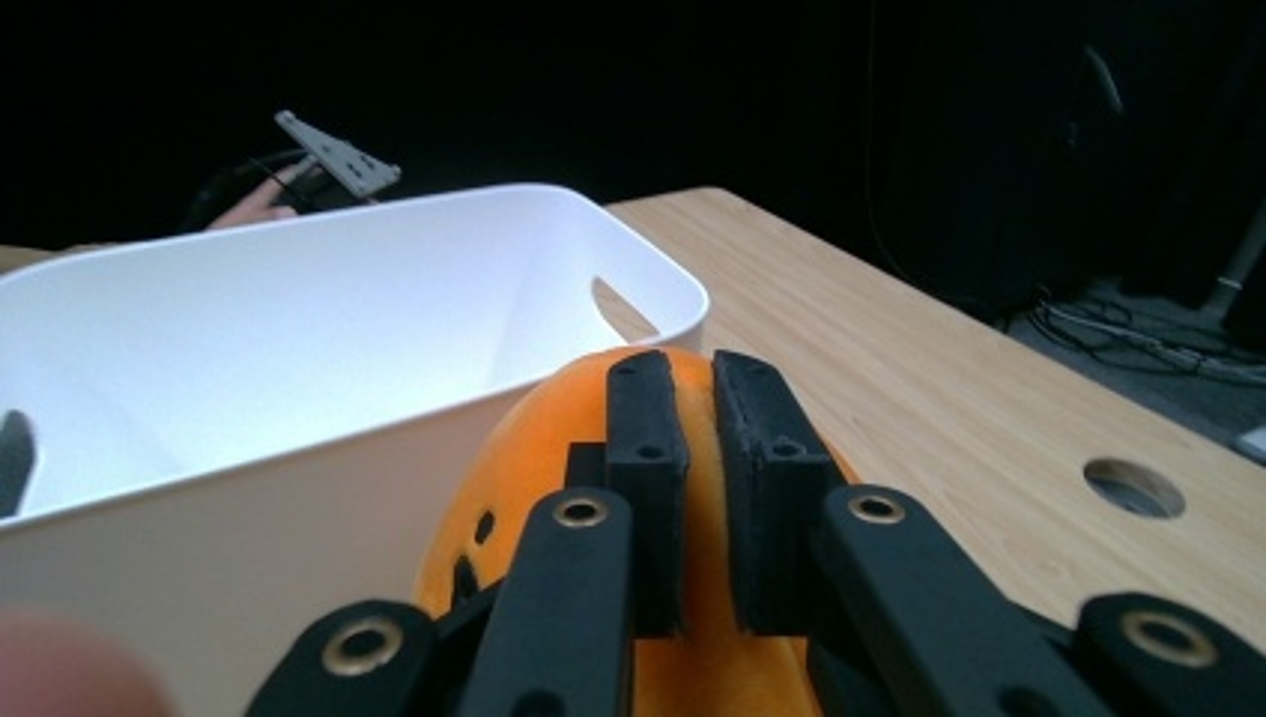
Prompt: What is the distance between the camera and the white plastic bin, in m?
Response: Close to 0.344m.

